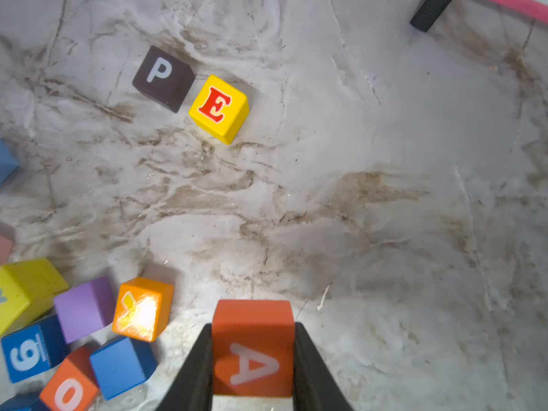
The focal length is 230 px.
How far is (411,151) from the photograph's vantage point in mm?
164

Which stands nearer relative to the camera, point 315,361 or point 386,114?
point 315,361

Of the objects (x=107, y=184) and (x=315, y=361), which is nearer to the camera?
(x=315, y=361)

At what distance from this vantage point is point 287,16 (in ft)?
0.550

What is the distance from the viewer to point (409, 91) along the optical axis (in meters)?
0.166

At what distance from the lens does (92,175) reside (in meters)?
0.158

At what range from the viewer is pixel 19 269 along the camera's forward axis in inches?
5.16

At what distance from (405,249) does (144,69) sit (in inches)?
8.19

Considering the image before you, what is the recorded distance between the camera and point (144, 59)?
0.149m

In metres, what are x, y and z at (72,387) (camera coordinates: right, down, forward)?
(-0.128, 0.108, 0.136)

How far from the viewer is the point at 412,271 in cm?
15.9

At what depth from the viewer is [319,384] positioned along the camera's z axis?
6.6 centimetres

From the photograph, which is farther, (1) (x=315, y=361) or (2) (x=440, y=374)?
(2) (x=440, y=374)

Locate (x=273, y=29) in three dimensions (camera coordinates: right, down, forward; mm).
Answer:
(-1, -119, 167)

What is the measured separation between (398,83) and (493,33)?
7.0cm

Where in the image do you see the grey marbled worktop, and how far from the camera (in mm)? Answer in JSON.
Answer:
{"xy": [392, 213], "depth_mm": 161}

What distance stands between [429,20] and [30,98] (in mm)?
289

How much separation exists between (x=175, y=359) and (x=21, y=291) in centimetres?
10.1
